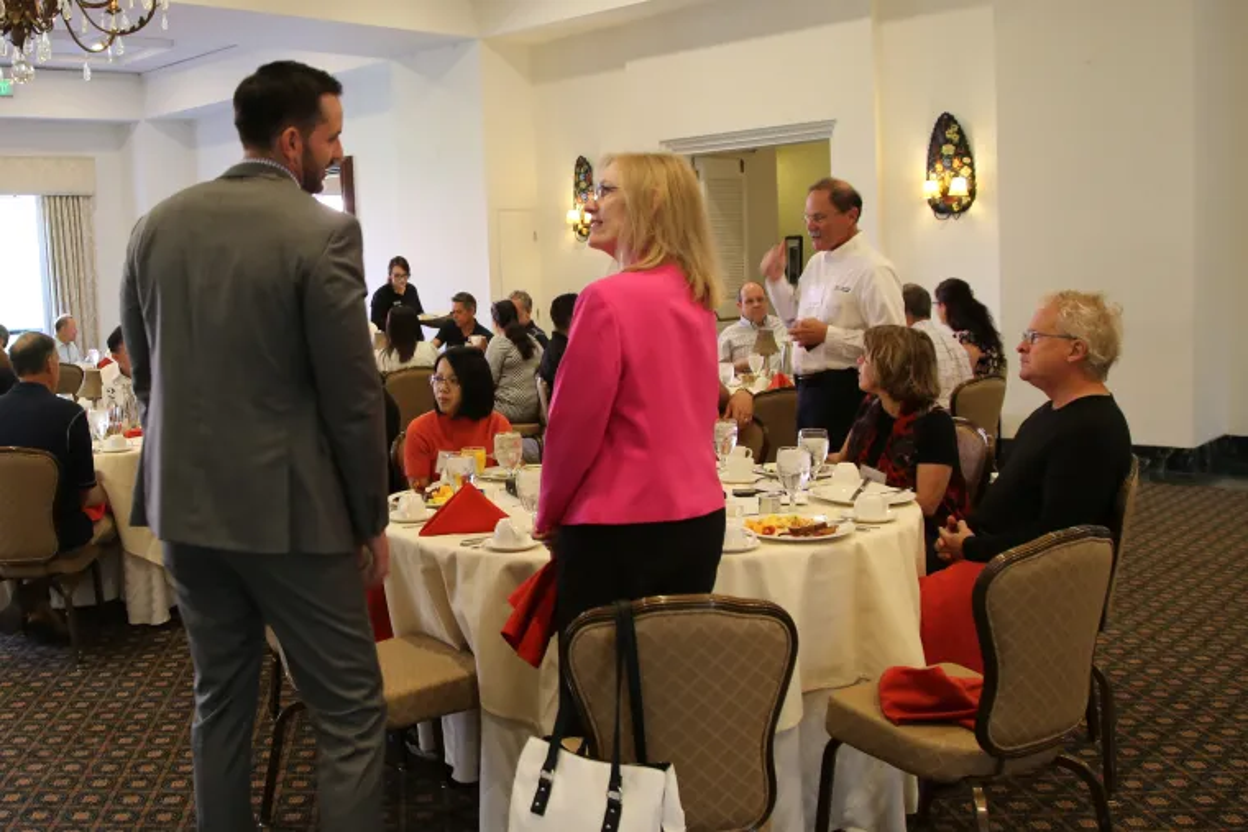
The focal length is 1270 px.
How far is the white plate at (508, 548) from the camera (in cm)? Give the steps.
Edge pixels: (482, 544), (541, 546)
Actual span: about 15.8 cm
Apparent span = sqrt((541 - 482)^2 + (546 - 544)^2) = 59 px
Distance from the camera = focal length * actual span / apparent span = 1270 * 15.8 / 59 = 340.1 cm
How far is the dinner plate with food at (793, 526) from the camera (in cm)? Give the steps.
Edge pixels: (744, 528), (854, 528)
Actual span: about 29.6 cm
Apparent span = 854 - 744 = 110 px
Distance from the camera = focal length * actual span / apparent span = 1270 * 29.6 / 110 = 341.7 cm
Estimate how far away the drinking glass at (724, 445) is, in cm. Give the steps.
Edge pixels: (723, 419), (723, 466)
Actual span: about 15.5 cm
Apparent span = 466 - 419 = 47 px
Distance from the camera = focal length * actual span / apparent span = 1270 * 15.5 / 47 = 418.8 cm
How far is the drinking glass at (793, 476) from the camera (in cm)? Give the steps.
Edge pixels: (792, 446), (792, 506)
Actual span: about 17.4 cm
Apparent span = 506 - 446 = 60 px
Distance from the camera = focal length * actual span / apparent span = 1270 * 17.4 / 60 = 368.3 cm
